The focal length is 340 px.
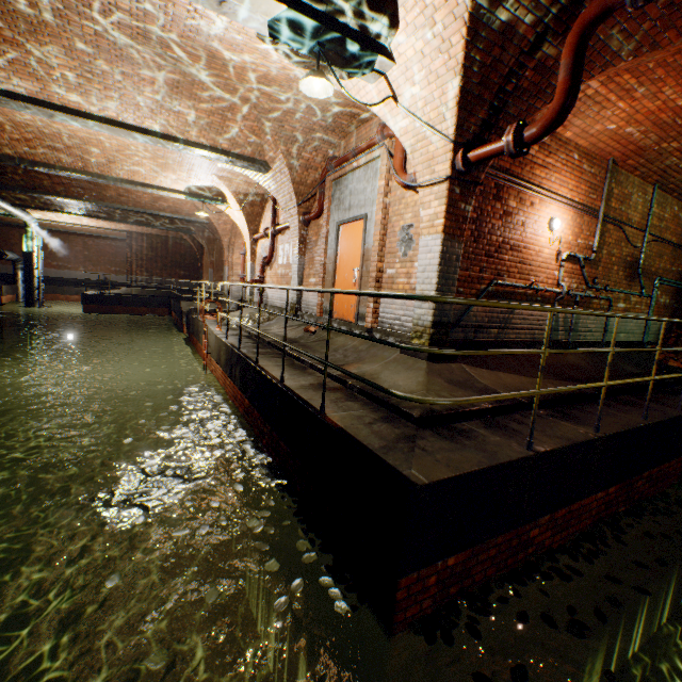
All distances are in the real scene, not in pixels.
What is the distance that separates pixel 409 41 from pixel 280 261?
25.6 feet

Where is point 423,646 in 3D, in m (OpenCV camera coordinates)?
(0.68, 2.53, 2.82)

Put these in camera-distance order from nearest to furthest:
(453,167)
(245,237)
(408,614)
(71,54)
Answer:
(408,614), (453,167), (71,54), (245,237)

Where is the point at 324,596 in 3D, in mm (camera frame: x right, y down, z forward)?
(-173, 2668, 3564)

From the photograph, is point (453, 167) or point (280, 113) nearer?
point (453, 167)

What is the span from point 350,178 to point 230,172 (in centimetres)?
526

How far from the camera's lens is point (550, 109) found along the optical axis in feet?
11.8

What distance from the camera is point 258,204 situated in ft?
41.5

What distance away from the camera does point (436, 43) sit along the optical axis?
12.9 feet

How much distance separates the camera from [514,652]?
11.9 feet

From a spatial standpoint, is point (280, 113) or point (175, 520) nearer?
point (280, 113)

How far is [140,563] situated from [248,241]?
10823 millimetres

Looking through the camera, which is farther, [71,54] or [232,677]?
[71,54]

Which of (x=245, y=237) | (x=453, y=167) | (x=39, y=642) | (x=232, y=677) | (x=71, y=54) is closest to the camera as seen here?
(x=453, y=167)

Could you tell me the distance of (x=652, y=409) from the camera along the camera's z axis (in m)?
4.95

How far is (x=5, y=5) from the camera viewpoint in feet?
15.2

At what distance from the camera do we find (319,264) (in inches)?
347

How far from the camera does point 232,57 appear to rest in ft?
17.1

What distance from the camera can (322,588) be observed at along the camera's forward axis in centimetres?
361

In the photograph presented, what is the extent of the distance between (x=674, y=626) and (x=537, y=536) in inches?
235

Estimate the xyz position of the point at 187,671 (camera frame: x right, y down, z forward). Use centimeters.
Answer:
(-242, 520, 536)

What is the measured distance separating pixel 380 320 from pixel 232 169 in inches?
279

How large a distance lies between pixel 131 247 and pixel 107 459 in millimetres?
17411
